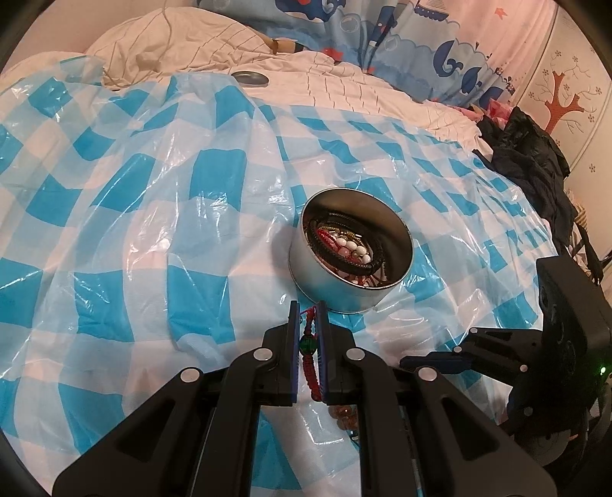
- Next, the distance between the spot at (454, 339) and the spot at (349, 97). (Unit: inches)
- 26.4 inches or so.
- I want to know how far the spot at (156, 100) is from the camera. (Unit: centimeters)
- The camera is 26.0 centimeters from the spot at (156, 100).
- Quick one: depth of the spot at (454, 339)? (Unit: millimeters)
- About 186 millimeters.
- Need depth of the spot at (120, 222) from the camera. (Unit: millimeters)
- I'd say 149 millimeters.
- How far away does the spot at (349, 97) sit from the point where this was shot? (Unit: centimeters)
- It's 58.6 centimeters away.
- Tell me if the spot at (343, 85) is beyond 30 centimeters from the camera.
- Yes
